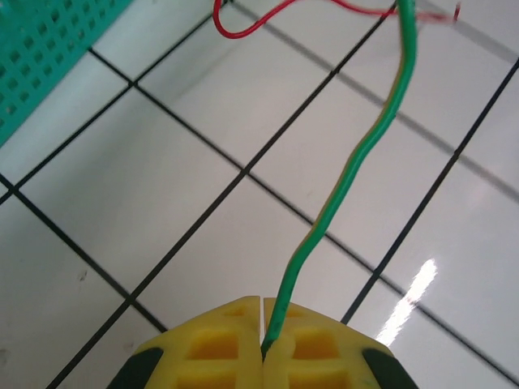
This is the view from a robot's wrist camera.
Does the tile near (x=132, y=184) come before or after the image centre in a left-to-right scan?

before

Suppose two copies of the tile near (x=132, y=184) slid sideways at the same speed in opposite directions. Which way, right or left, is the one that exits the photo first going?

left

